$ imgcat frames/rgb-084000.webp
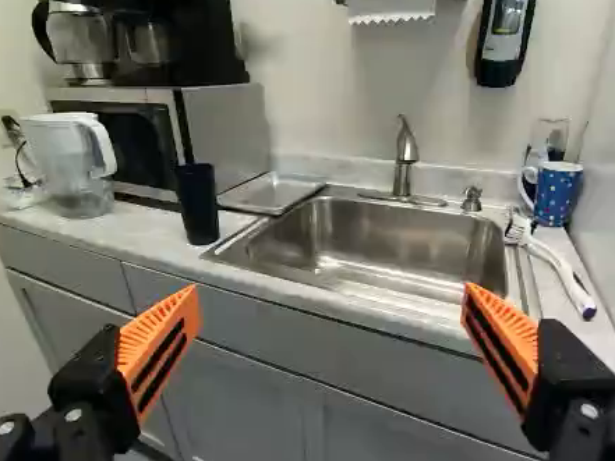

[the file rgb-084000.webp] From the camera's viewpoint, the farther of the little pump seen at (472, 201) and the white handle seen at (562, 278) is the little pump.
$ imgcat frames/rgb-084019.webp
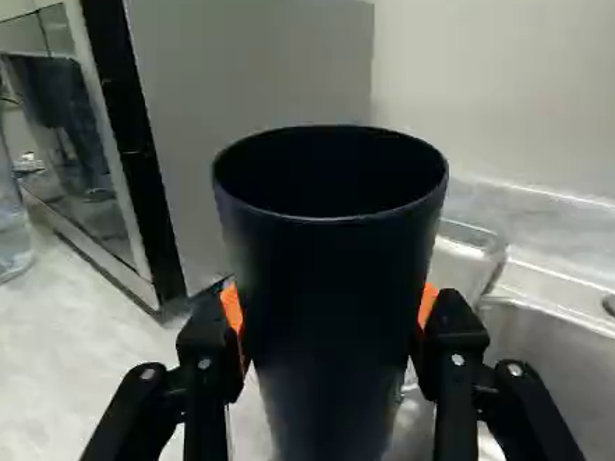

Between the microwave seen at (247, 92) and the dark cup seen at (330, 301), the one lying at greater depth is the microwave.
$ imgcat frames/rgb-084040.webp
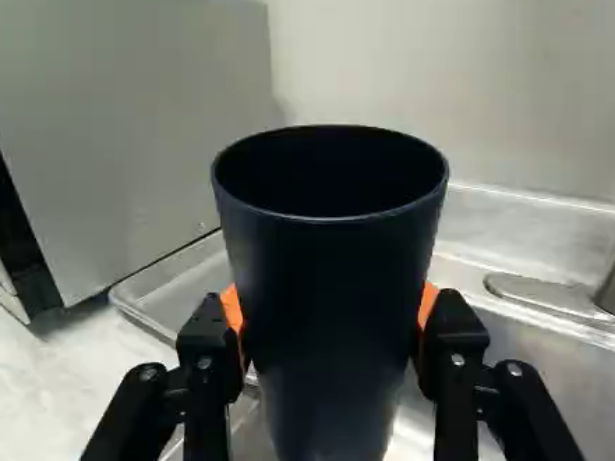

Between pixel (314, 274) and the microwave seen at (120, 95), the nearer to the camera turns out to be pixel (314, 274).
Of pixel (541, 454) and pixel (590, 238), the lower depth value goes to pixel (541, 454).
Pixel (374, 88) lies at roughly 48.4 centimeters from the camera.
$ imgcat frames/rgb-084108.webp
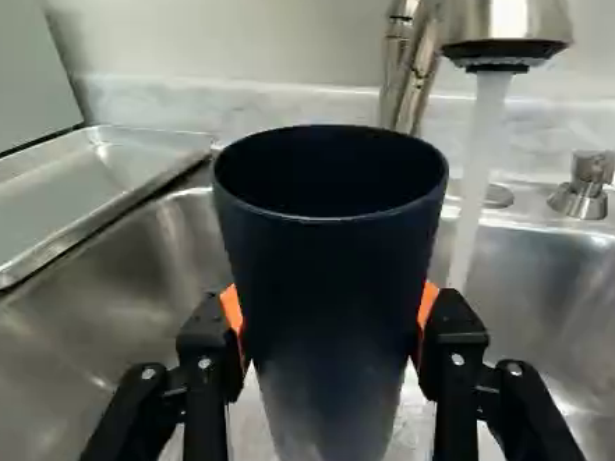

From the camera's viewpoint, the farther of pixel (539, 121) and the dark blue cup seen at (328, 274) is pixel (539, 121).
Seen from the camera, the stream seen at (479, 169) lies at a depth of 14.9 centimeters.
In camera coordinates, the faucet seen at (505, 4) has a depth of 11.6 centimeters.
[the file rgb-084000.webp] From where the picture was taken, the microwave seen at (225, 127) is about 94.6 centimeters away.
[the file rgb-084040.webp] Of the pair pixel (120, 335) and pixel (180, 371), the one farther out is pixel (120, 335).
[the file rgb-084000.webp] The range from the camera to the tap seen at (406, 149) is 90.3 centimeters.
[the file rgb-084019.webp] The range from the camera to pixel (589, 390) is 34.1 centimeters.
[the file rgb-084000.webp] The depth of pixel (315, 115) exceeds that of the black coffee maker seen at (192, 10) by 22.7 centimeters.
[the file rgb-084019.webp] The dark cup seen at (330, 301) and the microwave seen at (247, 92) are 29.1 centimeters apart.
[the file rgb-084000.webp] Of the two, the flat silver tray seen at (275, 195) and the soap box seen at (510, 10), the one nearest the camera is the soap box.
